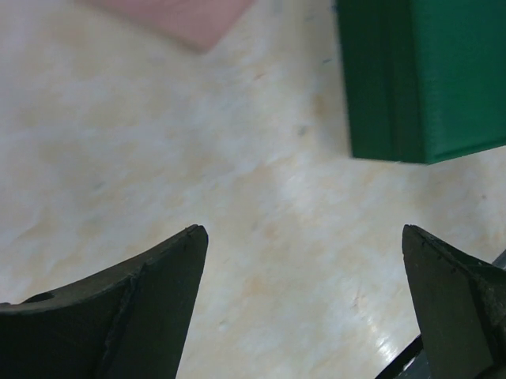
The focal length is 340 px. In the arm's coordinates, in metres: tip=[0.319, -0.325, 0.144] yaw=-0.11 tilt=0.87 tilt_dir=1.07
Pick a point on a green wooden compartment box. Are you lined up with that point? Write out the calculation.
Green wooden compartment box: at (475, 74)
Going straight down, the gripper lands at: (235, 200)
Gap right in the image: about 0.148 m
Gap up in the image: about 0.093 m
Image right, in the arm's axes = (cos(yaw), sin(yaw)) = (cos(-0.11), sin(-0.11)) = (0.994, -0.110)
Image up, in the arm's axes = (-sin(yaw), cos(yaw)) = (0.110, 0.994)
Move = gap right * image right + gap up * image up = 0.148 * (0.994, -0.110) + 0.093 * (0.110, 0.994) = (0.157, 0.076) m
Target = tip + move = (0.319, -0.325) + (0.157, 0.076) = (0.476, -0.249) m
Length of the move = sqrt(0.157^2 + 0.076^2) = 0.174 m
Lined up (within 0.02 m)? 0.174 >= 0.02, so no
